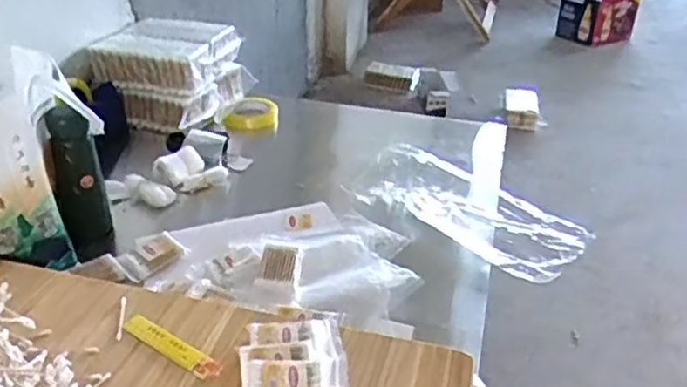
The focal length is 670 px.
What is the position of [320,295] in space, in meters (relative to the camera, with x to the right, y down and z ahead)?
(-0.032, 0.143, 0.933)

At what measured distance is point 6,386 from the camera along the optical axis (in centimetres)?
59.2

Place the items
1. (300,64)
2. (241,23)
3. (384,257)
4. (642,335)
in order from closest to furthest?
1. (384,257)
2. (642,335)
3. (241,23)
4. (300,64)

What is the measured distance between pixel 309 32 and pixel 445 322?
7.011ft

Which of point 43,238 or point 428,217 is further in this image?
point 428,217

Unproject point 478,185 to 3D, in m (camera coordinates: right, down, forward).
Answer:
(0.242, -0.015, 1.200)

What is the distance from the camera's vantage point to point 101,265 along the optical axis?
38.55 inches

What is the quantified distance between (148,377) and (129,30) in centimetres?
92.5

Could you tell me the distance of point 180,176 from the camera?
1189 mm

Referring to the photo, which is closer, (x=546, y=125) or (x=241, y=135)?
(x=241, y=135)

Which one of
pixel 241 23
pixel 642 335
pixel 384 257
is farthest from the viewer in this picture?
pixel 241 23

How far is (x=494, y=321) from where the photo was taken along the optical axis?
1663 mm

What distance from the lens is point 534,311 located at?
5.619 ft

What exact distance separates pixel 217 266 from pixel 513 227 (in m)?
0.484

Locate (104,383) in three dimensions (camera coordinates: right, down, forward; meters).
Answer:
(-0.260, 0.207, 0.726)

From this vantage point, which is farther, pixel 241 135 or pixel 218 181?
pixel 241 135

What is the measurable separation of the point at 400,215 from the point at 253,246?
0.278m

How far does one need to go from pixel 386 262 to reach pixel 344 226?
127 mm

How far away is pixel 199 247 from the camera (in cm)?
101.7

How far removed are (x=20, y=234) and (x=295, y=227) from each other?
0.412 m

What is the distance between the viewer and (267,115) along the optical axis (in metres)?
1.453

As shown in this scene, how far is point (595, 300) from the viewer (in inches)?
68.78

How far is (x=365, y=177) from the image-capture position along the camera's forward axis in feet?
4.034
